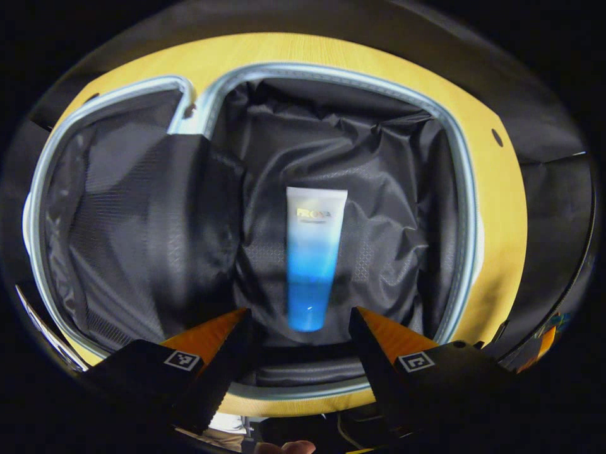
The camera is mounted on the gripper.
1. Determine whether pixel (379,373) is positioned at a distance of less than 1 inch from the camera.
nope
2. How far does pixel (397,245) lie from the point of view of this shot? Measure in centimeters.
18.7 centimeters
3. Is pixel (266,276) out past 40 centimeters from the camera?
nope
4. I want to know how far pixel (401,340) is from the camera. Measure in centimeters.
8.5 centimeters
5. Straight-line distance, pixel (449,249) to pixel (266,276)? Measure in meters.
0.169 meters
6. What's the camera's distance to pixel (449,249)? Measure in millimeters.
145 millimeters
